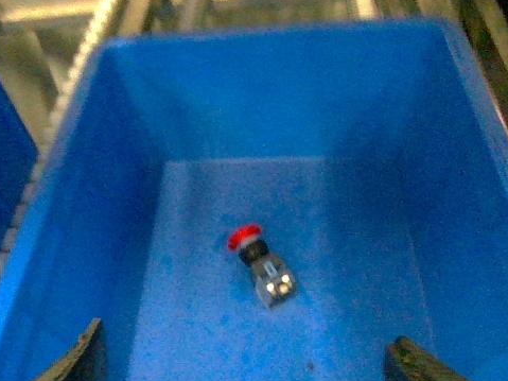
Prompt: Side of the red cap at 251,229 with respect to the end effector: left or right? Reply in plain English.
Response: To reach the red cap at 251,229, the hand has to go right.

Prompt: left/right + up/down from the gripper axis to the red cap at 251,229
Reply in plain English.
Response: The in-plane displacement from the gripper axis to the red cap at 251,229 amounts to 3.1 cm to the right and 12.1 cm down.

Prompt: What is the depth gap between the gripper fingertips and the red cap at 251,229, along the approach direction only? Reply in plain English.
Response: Only counting the approach direction, the red cap at 251,229 is forward of the fingertip plane by 30.2 cm.

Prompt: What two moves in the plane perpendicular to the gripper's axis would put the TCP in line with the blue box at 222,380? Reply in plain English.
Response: The sideways and vertical offset from the gripper's axis to the blue box at 222,380 is 0.1 cm to the right and 21.6 cm down.

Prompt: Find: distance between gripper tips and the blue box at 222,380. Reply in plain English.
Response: The separation between the fingertips and the blue box at 222,380 measures 29.0 cm.

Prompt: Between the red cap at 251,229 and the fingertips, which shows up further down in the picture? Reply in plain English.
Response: In the picture, the fingertips appear further down.

